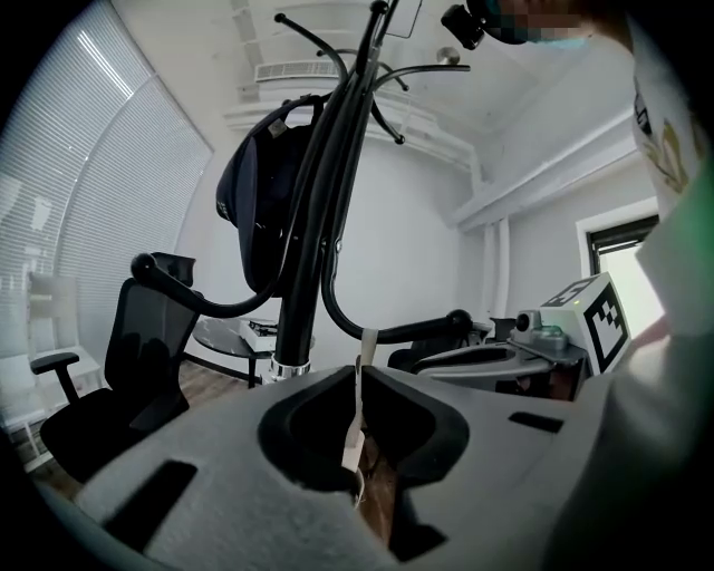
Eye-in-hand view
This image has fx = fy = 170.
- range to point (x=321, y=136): 14 cm
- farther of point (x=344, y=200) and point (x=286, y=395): point (x=344, y=200)
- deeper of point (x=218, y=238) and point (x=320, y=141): point (x=218, y=238)
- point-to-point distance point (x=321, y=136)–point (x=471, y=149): 210 cm
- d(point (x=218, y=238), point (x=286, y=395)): 202 cm
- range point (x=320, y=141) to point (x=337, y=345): 155 cm
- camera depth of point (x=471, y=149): 129 cm
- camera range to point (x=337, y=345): 150 cm
